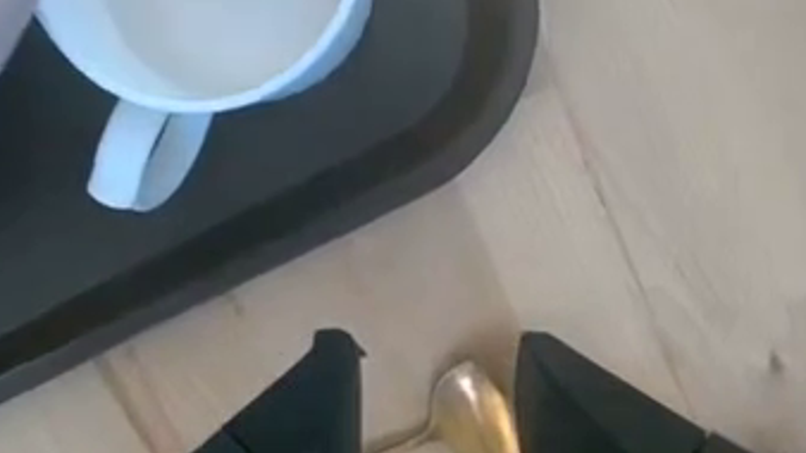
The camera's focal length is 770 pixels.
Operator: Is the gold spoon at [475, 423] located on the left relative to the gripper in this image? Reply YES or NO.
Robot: NO.
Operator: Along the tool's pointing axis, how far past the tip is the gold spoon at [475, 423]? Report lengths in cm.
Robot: It's 16.1 cm.
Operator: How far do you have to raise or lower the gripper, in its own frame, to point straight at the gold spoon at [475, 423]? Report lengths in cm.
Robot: You'd move 11.2 cm down.
